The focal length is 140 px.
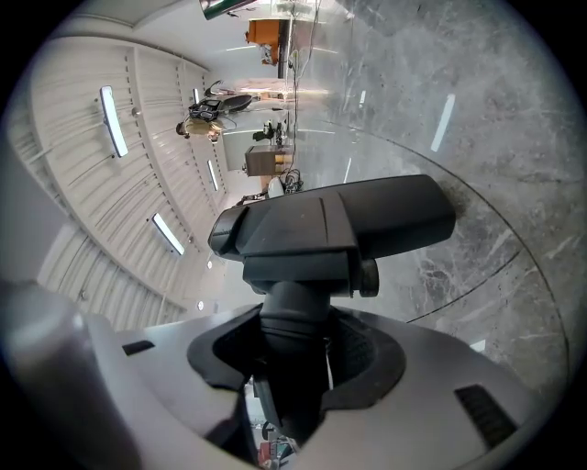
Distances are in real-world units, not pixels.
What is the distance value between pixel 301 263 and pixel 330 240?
0.02 m

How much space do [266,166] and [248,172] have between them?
14.66 inches

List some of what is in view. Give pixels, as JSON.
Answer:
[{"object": "nozzle", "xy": [330, 230]}]

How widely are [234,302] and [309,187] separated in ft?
2.57

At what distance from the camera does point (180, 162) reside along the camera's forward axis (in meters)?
2.90

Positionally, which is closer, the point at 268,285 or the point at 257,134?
the point at 268,285

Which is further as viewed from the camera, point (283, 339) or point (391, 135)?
point (391, 135)

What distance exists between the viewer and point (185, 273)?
10.621 feet

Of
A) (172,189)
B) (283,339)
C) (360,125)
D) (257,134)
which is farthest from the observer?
(257,134)

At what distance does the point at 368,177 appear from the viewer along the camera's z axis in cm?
22.7

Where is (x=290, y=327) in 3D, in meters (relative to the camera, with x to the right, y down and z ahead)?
(-0.003, 0.049, 0.068)

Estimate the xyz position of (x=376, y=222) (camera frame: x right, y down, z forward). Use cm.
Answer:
(5.2, -1.0, 8.2)

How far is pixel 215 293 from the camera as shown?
127.41 inches

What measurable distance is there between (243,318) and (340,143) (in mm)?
402

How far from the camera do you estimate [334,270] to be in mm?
69

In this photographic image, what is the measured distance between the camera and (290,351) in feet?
0.22

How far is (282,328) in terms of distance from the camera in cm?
6.9

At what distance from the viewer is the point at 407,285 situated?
6.04 inches
